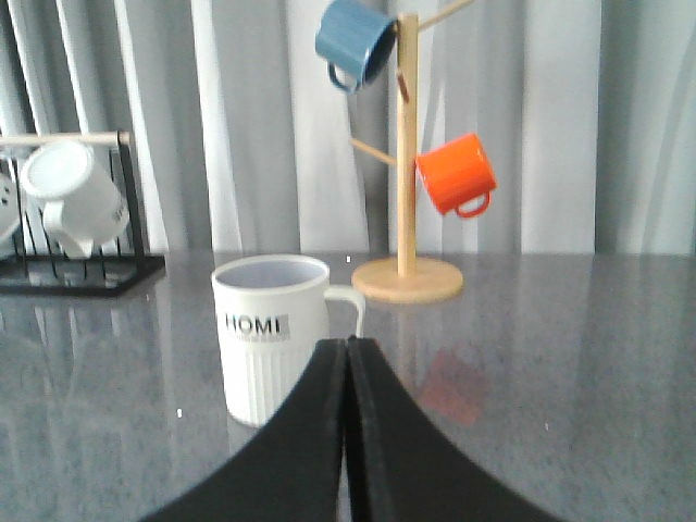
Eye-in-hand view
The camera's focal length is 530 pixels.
Operator: In the actual world, the spot at (162, 266) is how far from the spot at (444, 309)?
Options: 0.098 metres | 0.396 metres | 0.049 metres | 0.197 metres
Robot: 0.396 metres
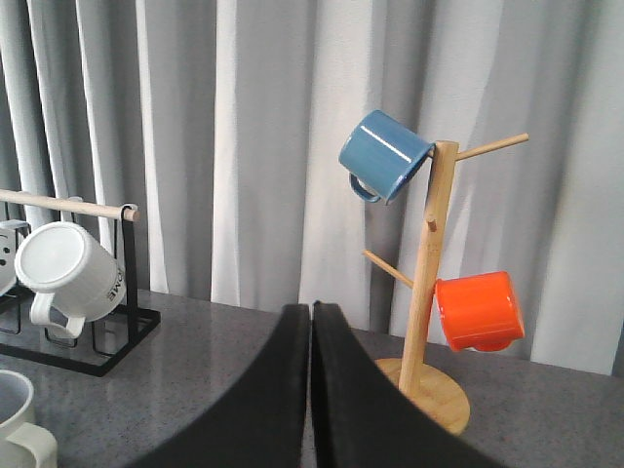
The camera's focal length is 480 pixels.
Operator: In the actual world, the spot at (171, 202) is how far from the spot at (236, 449)?
Options: 0.401 metres | 0.237 metres | 1.152 metres | 0.680 metres
Robot: 0.680 metres
